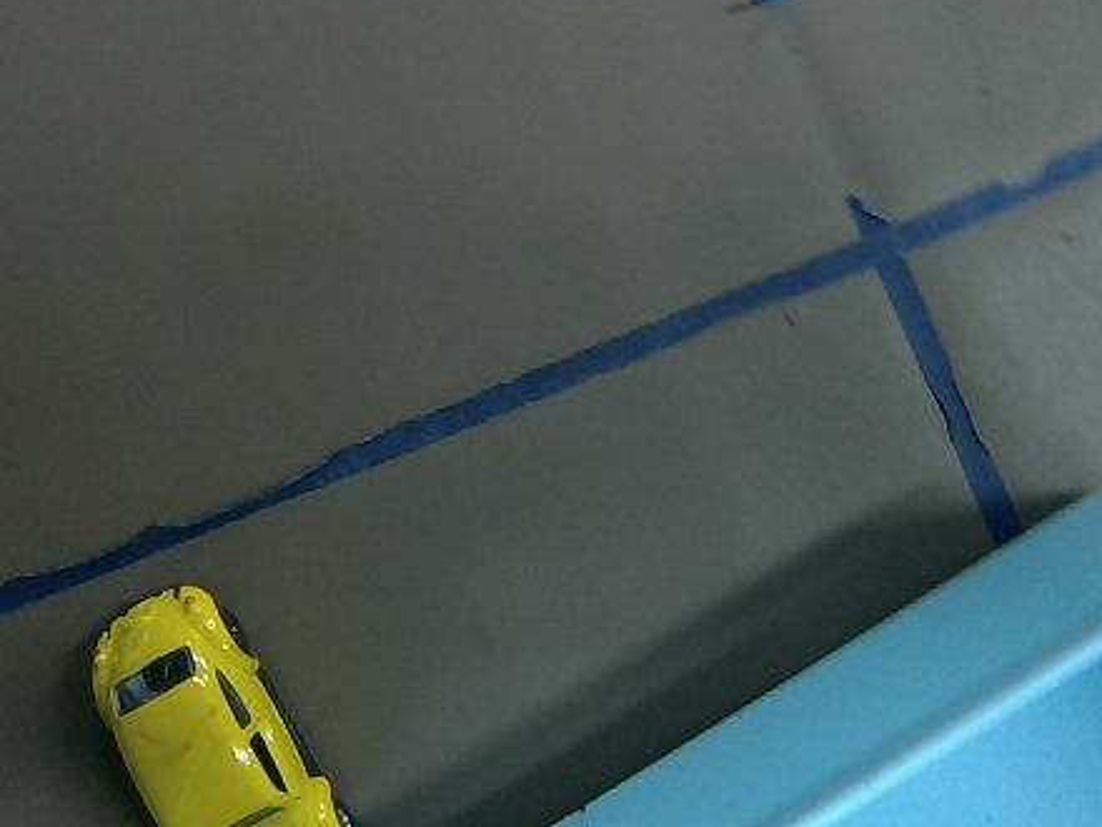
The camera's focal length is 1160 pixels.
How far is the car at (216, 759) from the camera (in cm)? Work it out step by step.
True span ≈ 4.7 cm
Edges: (146, 801), (286, 719)
Span in pixels = sqrt((286 - 146)^2 + (801 - 719)^2) = 162 px
Depth = focal length * true span / span in pixels = 1160 * 4.7 / 162 = 33.7 cm
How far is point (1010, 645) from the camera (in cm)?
29.6
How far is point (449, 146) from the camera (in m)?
0.382
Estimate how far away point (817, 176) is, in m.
0.383
